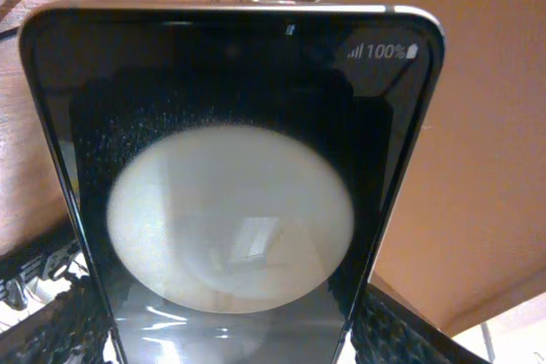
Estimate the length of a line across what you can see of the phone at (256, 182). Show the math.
Physical span ≈ 7.2 cm
Edge pixels: (61, 182), (400, 182)
Span in pixels = 400 - 61 = 339 px
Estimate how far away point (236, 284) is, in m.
0.08
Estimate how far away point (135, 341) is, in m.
0.10
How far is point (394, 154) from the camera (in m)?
0.07
